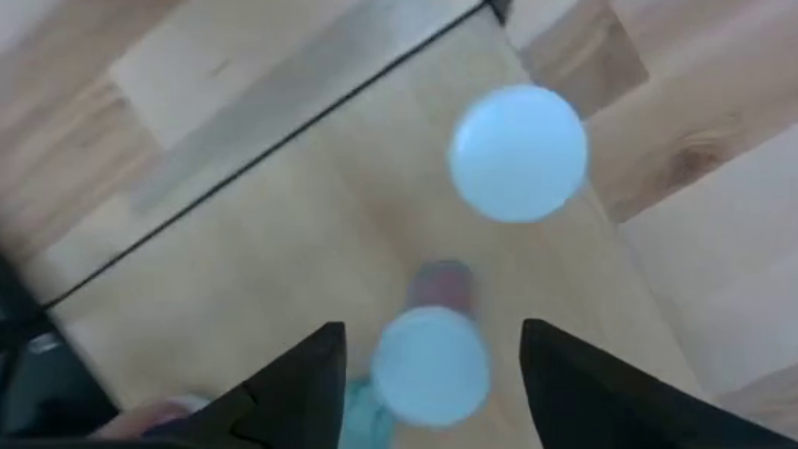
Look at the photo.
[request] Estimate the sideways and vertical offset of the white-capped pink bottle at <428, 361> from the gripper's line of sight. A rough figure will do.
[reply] Left by 1 mm; down by 3 mm.
